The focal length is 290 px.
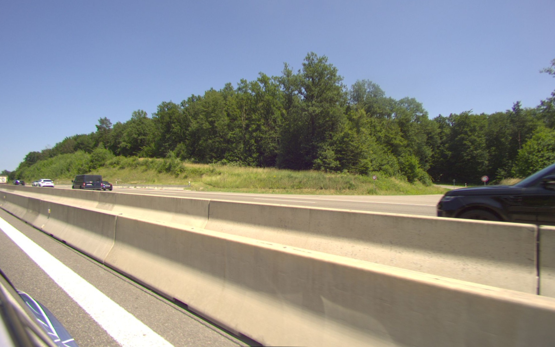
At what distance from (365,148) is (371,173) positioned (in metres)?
4.05

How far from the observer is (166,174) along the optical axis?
6475 cm

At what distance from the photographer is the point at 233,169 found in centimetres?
5611

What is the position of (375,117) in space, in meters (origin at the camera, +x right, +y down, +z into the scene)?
(22.74, -11.93, 64.19)

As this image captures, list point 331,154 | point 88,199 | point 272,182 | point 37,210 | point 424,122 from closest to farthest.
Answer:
point 37,210, point 88,199, point 272,182, point 331,154, point 424,122

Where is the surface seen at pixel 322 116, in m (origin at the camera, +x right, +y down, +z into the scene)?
(9.76, -10.72, 57.39)

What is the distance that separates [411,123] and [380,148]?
18556 mm

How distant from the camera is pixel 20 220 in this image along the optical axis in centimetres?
984

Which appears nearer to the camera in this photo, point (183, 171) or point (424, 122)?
point (183, 171)

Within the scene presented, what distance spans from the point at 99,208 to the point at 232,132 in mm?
56957

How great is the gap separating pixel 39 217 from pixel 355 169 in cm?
4268

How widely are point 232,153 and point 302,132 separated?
21.4 metres

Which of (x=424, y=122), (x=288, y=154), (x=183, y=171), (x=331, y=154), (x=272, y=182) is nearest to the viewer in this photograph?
(x=272, y=182)

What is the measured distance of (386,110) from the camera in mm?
62318

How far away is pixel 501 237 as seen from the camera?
10.9 feet

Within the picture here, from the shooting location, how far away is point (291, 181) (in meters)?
40.5

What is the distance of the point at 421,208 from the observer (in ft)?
51.8

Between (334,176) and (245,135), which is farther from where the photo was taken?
(245,135)

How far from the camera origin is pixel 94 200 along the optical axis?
12682 millimetres

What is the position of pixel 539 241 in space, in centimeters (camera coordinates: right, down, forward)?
(287, 73, 311)

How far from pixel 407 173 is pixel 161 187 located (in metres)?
47.5

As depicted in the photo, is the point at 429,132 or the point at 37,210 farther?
the point at 429,132

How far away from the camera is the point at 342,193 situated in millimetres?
38849
